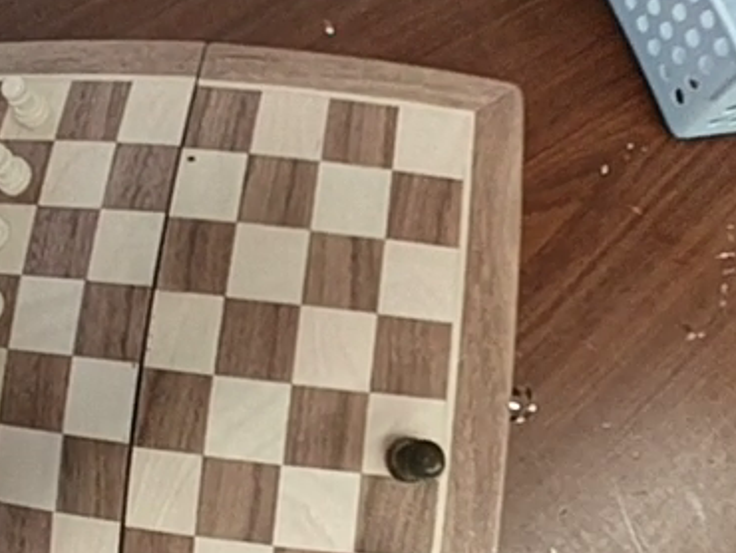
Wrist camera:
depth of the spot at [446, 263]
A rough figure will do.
0.27 metres.
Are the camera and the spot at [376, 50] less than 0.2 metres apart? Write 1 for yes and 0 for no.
0
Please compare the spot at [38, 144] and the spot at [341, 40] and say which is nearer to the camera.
The spot at [38, 144].
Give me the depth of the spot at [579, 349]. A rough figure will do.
0.29 metres.
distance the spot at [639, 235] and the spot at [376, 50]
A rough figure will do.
0.16 metres.
